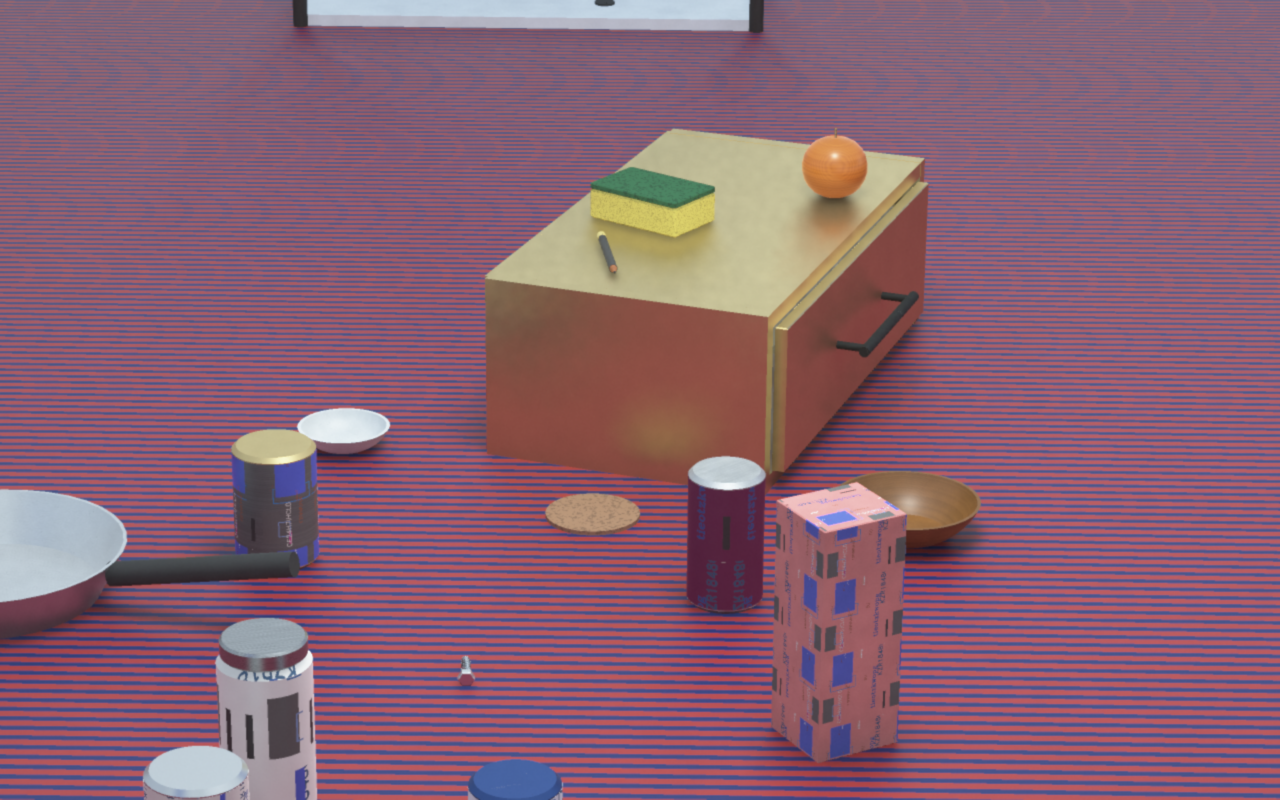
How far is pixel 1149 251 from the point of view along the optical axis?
3.747 m

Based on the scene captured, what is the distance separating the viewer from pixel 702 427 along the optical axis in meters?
3.091

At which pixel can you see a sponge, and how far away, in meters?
[652, 201], 3.232 meters

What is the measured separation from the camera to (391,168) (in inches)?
157.82

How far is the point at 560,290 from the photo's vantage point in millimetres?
3094

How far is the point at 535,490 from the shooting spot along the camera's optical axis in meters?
3.104

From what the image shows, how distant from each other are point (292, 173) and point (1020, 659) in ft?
4.902

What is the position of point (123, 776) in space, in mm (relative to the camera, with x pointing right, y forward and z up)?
(-400, 2579, -291)

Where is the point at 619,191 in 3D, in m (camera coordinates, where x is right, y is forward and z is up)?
(-0.020, 3.254, 0.204)

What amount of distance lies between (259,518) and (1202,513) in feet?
2.836

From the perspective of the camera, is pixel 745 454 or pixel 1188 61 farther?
pixel 1188 61

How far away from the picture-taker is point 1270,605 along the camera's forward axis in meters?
2.883

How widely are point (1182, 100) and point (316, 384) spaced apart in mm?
1447

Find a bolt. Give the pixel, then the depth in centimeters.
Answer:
(466, 672), 272.3 centimeters

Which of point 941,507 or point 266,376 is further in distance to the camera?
point 266,376

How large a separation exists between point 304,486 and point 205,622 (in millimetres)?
155

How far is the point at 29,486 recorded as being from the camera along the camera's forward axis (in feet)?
10.181

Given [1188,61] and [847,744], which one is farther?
[1188,61]

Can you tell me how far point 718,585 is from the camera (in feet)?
9.333
